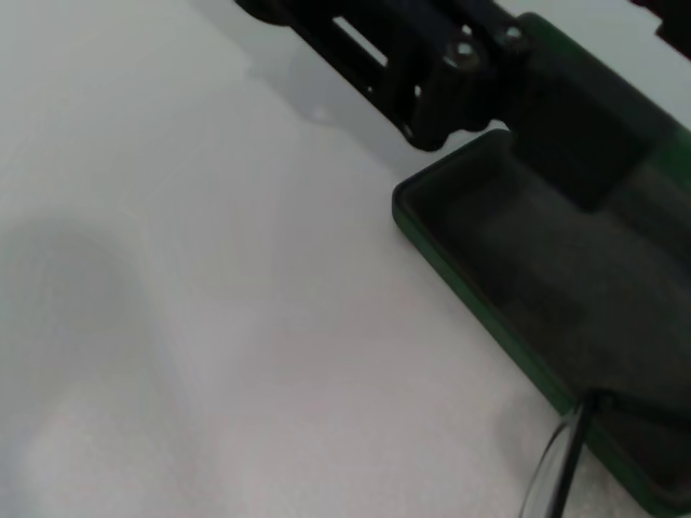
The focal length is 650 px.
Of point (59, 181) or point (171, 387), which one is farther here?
point (59, 181)

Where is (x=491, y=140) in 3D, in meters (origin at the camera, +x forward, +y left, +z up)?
(0.282, -0.060, 0.052)

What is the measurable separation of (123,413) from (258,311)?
0.061 metres

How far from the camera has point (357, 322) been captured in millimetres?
255

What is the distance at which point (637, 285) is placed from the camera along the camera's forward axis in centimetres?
24.8

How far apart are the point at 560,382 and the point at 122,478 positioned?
0.156m

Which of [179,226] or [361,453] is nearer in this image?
[361,453]

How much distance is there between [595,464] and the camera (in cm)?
22.9

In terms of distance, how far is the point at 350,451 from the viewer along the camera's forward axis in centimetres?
23.1

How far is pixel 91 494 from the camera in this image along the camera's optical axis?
0.225 m

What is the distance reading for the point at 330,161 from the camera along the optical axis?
0.963ft

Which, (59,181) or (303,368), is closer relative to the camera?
(303,368)

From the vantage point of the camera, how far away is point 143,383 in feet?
0.800

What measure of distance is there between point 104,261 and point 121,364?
0.154 ft

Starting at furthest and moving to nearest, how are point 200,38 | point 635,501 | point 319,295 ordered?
1. point 200,38
2. point 319,295
3. point 635,501

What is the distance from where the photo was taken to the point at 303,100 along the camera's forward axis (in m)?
0.311

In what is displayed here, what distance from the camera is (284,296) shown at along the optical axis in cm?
26.1

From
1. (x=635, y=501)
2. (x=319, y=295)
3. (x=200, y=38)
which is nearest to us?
(x=635, y=501)

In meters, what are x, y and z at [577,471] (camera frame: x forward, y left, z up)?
(0.228, -0.077, -0.073)

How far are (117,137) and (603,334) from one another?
22.4 centimetres

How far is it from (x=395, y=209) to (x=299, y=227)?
1.64 inches

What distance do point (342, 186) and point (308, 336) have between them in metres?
0.072

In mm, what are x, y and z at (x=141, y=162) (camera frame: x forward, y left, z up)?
(294, 94, 44)
